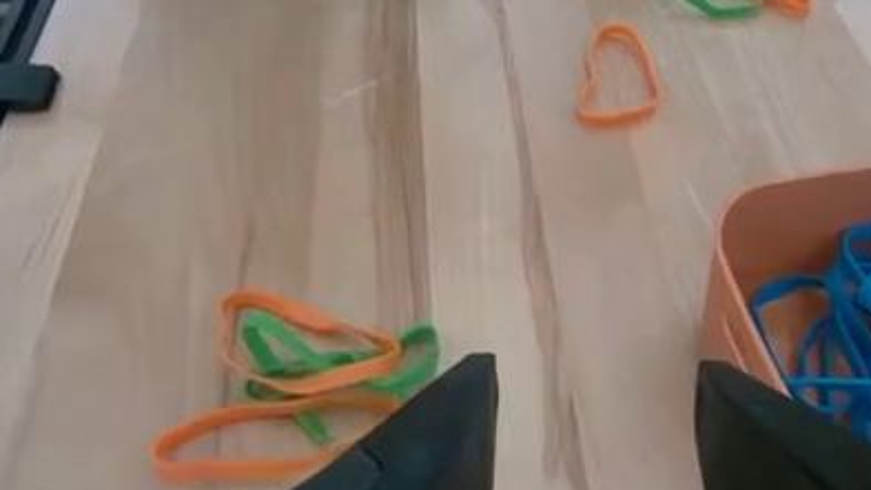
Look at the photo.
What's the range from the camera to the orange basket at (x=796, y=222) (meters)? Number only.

0.258

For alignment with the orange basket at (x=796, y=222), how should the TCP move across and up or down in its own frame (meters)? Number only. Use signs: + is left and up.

-0.083, -0.022

